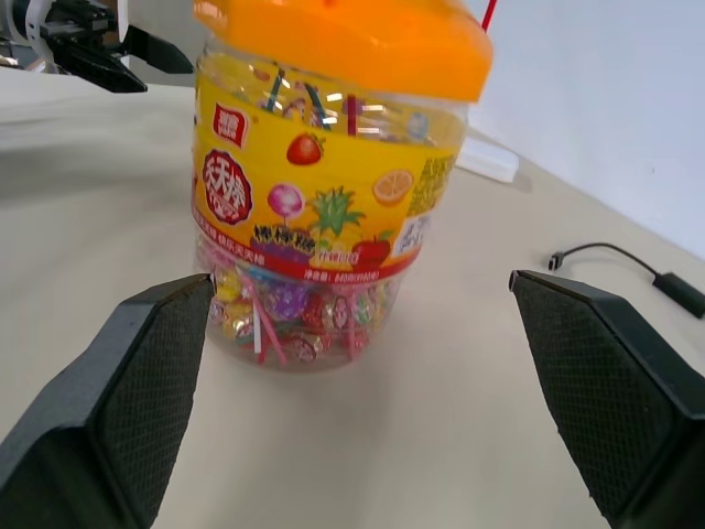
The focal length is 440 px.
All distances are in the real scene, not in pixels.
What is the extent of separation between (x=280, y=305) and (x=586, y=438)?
0.152 meters

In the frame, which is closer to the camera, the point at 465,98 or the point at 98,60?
the point at 465,98

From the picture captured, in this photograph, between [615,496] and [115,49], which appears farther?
[115,49]

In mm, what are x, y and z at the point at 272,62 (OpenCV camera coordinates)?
(-26, -72, 153)

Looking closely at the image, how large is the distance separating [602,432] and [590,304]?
0.021 meters

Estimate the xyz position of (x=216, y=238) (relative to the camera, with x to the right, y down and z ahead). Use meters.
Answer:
(-0.058, -0.011, 0.194)

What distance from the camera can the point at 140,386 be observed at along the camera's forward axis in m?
0.064

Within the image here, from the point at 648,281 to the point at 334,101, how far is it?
43.9 centimetres

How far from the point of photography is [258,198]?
0.561ft

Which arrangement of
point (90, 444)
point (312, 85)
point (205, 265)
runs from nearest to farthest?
1. point (90, 444)
2. point (312, 85)
3. point (205, 265)

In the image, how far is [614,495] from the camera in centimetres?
6.6

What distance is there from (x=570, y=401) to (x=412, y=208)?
116mm

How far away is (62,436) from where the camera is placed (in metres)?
0.054

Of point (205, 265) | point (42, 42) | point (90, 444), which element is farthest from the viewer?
point (42, 42)

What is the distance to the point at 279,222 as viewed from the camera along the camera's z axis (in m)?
0.174

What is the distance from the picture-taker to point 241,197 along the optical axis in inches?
6.85

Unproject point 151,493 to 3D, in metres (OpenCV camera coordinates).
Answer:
(-0.031, 0.036, 0.068)

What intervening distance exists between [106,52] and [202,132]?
257mm

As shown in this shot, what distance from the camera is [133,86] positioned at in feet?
1.179

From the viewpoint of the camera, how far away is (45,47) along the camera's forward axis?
341 mm

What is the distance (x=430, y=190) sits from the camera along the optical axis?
0.183 m
